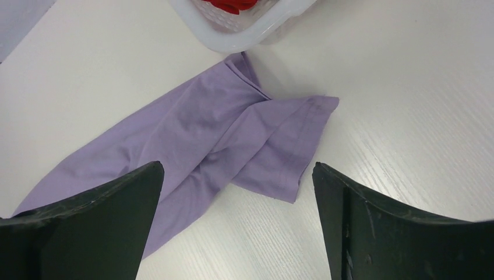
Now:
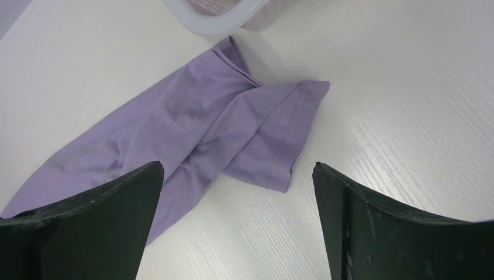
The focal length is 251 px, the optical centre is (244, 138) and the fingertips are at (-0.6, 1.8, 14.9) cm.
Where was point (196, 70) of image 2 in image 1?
[208, 81]
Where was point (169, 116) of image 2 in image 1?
[181, 126]
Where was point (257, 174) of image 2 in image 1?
[265, 184]
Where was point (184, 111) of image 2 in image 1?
[196, 121]
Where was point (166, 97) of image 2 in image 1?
[179, 107]
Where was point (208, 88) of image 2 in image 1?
[219, 100]
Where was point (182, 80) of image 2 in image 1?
[195, 91]
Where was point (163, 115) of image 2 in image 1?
[176, 124]
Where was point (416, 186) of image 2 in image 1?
[423, 201]
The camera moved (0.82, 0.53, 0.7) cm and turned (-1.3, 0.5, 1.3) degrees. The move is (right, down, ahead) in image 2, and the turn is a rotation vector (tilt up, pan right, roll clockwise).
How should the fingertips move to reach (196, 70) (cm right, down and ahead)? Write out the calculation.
In image 1: (208, 81)
Lens distortion: small
Corrected for the turn = (208, 81) rotated by (1.3, -0.5, -1.3) degrees = (204, 76)
Disparity in x = 204 - 196 = 8 px, too small to triangulate
Depth by eye ≈ 25.9 cm
Right of the camera = (x - centre x) × depth / focal length = (196 - 244) × 25.9 / 251 = -5.0 cm
Down from the camera = (y - centre y) × depth / focal length = (70 - 138) × 25.9 / 251 = -7.0 cm
From the fingertips = (right, down, depth) - fingertips = (-5.0, -7.0, 25.9) - (-0.6, 1.8, 14.9) = (-4.4, -8.8, 11.0) cm
Would the fingertips close on that exact spot? no
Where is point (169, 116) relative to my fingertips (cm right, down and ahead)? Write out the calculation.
In image 1: (181, 126)
Lens distortion: small
Corrected for the turn = (181, 126) rotated by (1.3, -0.5, -1.3) degrees = (178, 122)
Disparity in x = 178 - 169 = 9 px, too small to triangulate
Depth by eye ≈ 26.7 cm
Right of the camera = (x - centre x) × depth / focal length = (169 - 244) × 26.7 / 251 = -8.0 cm
Down from the camera = (y - centre y) × depth / focal length = (116 - 138) × 26.7 / 251 = -2.3 cm
From the fingertips = (right, down, depth) - fingertips = (-8.0, -2.3, 26.7) - (-0.6, 1.8, 14.9) = (-7.4, -4.1, 11.8) cm
Would the fingertips close on that exact spot? no
